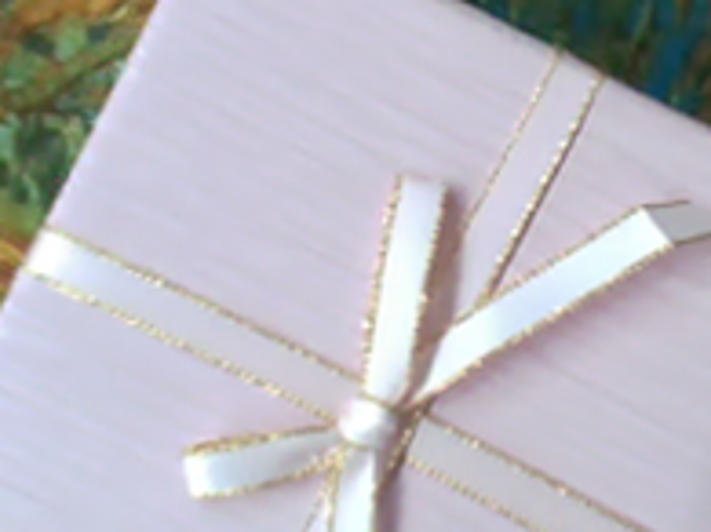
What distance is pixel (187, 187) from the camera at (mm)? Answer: The distance from the camera to pixel (187, 187) is 308 millimetres.
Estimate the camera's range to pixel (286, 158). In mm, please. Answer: As far as I can tell, pixel (286, 158) is 306 millimetres from the camera.
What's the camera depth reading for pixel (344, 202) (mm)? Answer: The range from the camera to pixel (344, 202) is 305 millimetres.
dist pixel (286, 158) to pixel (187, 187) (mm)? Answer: Straight-line distance, pixel (286, 158) to pixel (187, 187): 19 millimetres.
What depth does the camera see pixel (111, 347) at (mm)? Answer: Pixel (111, 347) appears at a camera distance of 312 millimetres.
